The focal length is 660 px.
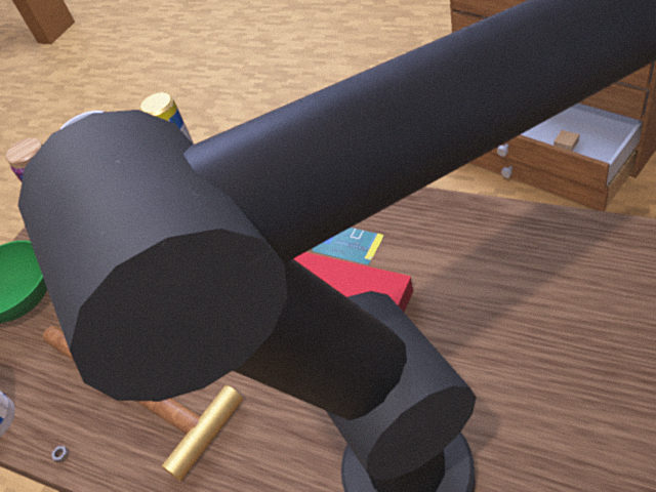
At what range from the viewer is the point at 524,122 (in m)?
0.404

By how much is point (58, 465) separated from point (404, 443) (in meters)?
0.476

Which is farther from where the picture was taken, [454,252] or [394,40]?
[394,40]

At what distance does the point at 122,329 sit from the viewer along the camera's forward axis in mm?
276

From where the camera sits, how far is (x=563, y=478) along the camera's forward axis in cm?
64.4

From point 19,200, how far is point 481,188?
5.014 ft

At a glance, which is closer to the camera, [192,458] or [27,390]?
[192,458]

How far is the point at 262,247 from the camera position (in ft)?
0.948

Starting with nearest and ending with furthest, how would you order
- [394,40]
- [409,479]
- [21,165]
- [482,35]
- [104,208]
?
[104,208] < [482,35] < [409,479] < [21,165] < [394,40]

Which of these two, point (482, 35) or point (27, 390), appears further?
point (27, 390)

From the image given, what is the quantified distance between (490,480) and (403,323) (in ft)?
0.802

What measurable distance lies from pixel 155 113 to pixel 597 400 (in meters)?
0.697

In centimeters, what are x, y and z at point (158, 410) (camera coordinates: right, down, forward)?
(-19.6, 19.0, 76.2)

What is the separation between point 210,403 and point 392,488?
0.883 feet

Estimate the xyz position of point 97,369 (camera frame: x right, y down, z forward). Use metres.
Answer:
(-0.098, 0.053, 0.282)

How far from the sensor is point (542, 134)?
168.7 cm

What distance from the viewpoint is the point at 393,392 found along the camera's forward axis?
465mm

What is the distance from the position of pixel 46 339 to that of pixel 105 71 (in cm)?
192.3

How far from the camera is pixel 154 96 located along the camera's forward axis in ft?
3.245

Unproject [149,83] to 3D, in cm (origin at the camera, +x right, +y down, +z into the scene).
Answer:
(-65.8, -59.7, 242.5)

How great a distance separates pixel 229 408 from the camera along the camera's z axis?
74.7cm

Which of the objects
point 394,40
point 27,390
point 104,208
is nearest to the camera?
point 104,208

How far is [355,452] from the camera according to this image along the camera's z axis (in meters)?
0.489
